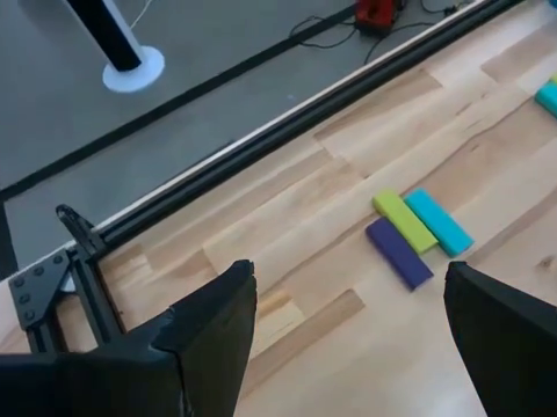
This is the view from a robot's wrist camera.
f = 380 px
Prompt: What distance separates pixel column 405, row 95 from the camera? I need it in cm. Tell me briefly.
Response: Measured from the camera, pixel column 405, row 95 is 45.4 centimetres away.

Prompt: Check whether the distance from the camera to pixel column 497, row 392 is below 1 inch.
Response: No

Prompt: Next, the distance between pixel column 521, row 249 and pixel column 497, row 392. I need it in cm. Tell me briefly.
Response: Measured in 3D, the distance from pixel column 521, row 249 to pixel column 497, row 392 is 32.9 centimetres.

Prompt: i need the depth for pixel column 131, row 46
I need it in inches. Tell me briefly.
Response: Pixel column 131, row 46 appears at a camera distance of 70.8 inches.

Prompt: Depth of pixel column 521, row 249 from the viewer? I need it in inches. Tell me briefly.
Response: In camera coordinates, pixel column 521, row 249 has a depth of 13.5 inches.

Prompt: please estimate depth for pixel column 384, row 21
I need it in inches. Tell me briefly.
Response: Looking through the camera, pixel column 384, row 21 is about 63.0 inches away.

